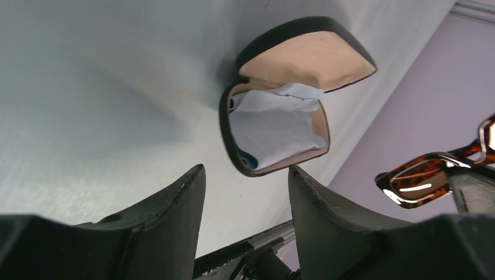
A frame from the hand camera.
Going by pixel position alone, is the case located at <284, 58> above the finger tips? Yes
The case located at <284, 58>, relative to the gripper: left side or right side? Right
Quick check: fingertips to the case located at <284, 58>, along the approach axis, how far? Roughly 5.7 centimeters
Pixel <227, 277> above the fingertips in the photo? No
